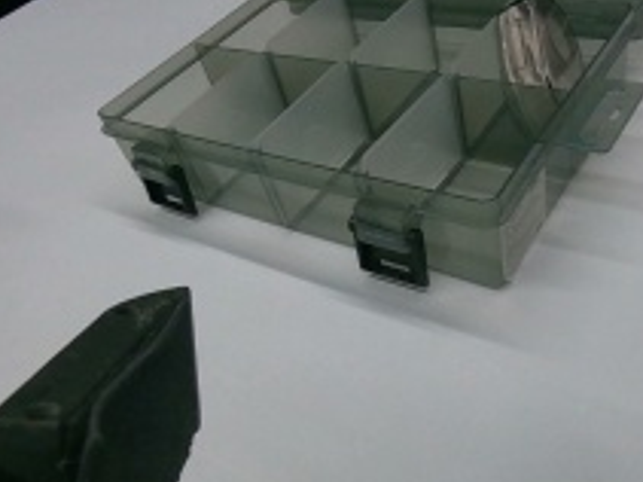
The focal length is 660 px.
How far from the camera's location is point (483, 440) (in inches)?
7.17

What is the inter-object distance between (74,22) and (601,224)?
0.44m

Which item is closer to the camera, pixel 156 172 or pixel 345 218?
pixel 345 218

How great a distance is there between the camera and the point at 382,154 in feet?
0.75

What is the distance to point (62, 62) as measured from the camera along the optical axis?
0.48m

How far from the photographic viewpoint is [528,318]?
209 mm

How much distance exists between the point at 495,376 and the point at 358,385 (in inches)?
1.71

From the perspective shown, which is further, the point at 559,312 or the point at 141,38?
the point at 141,38

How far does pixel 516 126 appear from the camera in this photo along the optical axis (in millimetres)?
250

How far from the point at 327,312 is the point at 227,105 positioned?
0.372 ft

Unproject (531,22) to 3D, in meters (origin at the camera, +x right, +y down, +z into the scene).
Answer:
(0.086, -0.088, 0.267)

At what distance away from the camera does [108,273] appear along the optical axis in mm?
289

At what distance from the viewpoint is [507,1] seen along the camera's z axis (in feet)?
0.96

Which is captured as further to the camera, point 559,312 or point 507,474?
point 559,312

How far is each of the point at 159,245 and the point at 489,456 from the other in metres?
0.17

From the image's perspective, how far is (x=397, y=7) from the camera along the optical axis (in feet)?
1.10

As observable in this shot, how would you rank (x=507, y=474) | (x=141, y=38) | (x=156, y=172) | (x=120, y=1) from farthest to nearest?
(x=120, y=1) → (x=141, y=38) → (x=156, y=172) → (x=507, y=474)

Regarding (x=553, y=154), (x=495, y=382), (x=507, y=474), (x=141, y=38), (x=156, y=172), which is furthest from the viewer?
(x=141, y=38)

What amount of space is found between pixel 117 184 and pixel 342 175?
15.9 centimetres

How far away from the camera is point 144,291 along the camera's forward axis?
0.27 meters

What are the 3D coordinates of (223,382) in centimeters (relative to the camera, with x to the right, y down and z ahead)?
(-3.2, 4.8, 22.6)

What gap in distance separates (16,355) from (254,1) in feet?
0.69

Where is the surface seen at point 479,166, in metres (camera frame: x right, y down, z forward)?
(0.066, -0.031, 0.272)
